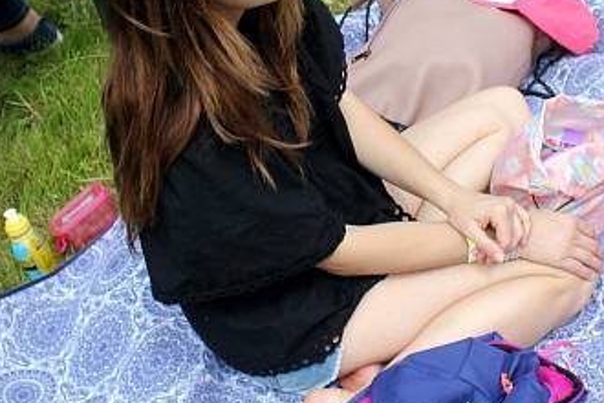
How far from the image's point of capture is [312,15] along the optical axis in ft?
9.04

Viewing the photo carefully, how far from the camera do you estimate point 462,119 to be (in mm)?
3246

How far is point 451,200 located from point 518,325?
341 mm

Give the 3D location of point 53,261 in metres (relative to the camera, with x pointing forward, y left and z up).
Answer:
(3.60, 0.72, -0.17)

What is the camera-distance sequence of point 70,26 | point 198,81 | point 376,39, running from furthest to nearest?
point 70,26, point 376,39, point 198,81

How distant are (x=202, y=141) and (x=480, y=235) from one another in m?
0.74

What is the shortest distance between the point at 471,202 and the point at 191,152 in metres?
0.76

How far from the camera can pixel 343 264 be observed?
270 cm

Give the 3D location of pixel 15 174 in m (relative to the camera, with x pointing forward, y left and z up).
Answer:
(3.98, 0.92, 0.09)

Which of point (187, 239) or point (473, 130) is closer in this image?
point (187, 239)

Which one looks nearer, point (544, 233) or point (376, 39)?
point (544, 233)

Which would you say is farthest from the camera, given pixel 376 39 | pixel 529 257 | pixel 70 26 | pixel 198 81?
pixel 70 26

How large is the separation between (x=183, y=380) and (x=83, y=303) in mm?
441

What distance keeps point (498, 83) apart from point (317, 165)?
0.99 meters

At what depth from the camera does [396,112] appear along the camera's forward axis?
11.6ft

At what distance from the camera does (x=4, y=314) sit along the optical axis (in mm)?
3394

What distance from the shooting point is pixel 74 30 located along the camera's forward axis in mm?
4541

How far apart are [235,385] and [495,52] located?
4.18 ft

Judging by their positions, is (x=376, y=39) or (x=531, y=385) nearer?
(x=531, y=385)

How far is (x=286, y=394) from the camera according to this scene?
2.99m

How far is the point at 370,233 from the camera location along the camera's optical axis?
2.71 m

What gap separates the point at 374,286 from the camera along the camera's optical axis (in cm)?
283

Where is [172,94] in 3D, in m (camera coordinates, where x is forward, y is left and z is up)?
(2.42, 0.25, 0.21)
